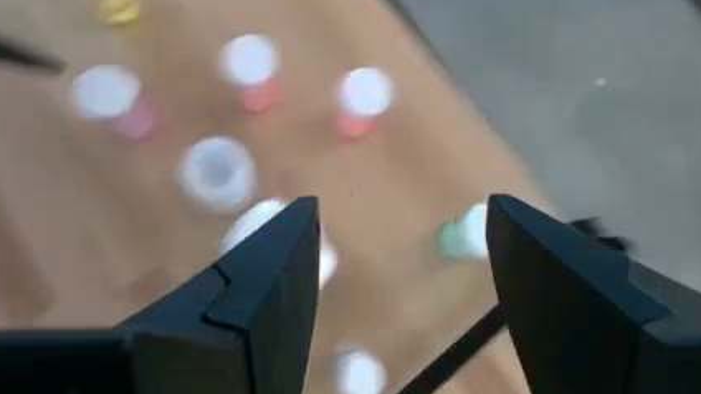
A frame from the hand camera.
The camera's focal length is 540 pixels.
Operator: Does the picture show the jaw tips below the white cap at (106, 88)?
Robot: Yes.
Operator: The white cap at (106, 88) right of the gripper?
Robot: No
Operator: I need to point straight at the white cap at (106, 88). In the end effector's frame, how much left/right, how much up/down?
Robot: Move 139 mm to the left and 21 mm down.
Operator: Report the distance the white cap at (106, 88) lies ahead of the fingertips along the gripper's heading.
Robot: About 163 mm along the axis.
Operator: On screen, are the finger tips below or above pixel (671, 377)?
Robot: In the photo, the finger tips are above pixel (671, 377).
